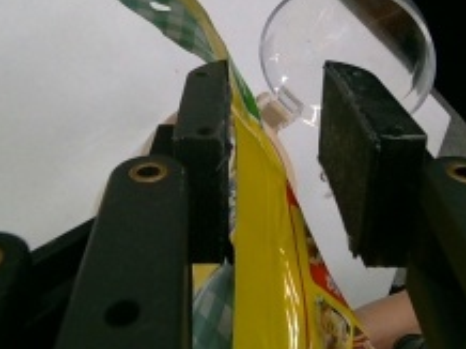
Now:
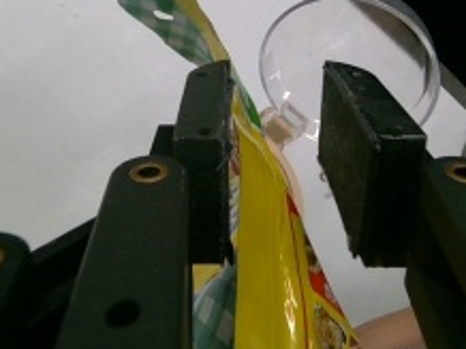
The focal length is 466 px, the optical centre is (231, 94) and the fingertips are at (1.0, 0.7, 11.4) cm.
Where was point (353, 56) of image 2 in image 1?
[351, 45]
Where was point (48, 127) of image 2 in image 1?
[40, 106]
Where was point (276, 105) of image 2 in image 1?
[273, 89]
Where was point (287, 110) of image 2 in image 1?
[284, 94]
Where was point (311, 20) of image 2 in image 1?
[311, 6]
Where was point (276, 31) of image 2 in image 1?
[278, 15]
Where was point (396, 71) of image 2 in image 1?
[393, 58]
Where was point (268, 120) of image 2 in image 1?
[263, 104]
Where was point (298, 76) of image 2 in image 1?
[296, 62]
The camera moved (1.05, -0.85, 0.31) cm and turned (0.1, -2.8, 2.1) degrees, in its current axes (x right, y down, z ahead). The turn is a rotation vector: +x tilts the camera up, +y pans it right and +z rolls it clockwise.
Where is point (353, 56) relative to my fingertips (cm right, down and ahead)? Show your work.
Same point in image 1: (351, 45)
Lens distortion: small
Without the rotation = (351, 45) rotated by (-0.1, 2.8, -2.1) degrees = (374, 40)
Shift in x = 374 - 353 = 21 px
Pixels from centre = 374 - 231 = 143 px
Depth = (focal length * move right - pixels from centre * move ahead) / shift = (466 * 1.05 - 143 * 0.31) / 21 = (489.3 - 44.33) / 21 = 444.97 / 21 = 21.2 cm
Right of the camera = (x - centre x) * depth / focal length = (353 - 231) * 21.2 / 466 = 5.6 cm
Down from the camera = (y - centre y) * depth / focal length = (56 - 94) * 21.2 / 466 = -1.7 cm
Offset = (right, down, depth) - fingertips = (5.6, -1.7, 21.2) - (1.0, 0.7, 11.4) = (4.6, -2.4, 9.8) cm
Between the fingers? no
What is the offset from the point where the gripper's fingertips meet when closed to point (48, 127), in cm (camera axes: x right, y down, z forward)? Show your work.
Same point in image 1: (40, 106)
Lens distortion: small
Without the rotation = (40, 106) rotated by (-0.1, 2.8, -2.1) degrees = (67, 113)
Shift in x = 67 - 48 = 19 px
Pixels from centre = 67 - 231 = -164 px
Depth = (focal length * move right - pixels from centre * move ahead) / shift = (466 * 1.05 - (-164) * 0.31) / 19 = (489.3 - (-50.84)) / 19 = 540.14 / 19 = 28.4 cm
Right of the camera = (x - centre x) * depth / focal length = (48 - 231) * 28.4 / 466 = -11.2 cm
Down from the camera = (y - centre y) * depth / focal length = (127 - 94) * 28.4 / 466 = 2.0 cm
Offset = (right, down, depth) - fingertips = (-11.2, 2.0, 28.4) - (1.0, 0.7, 11.4) = (-12.2, 1.3, 17.0) cm
Between the fingers? no
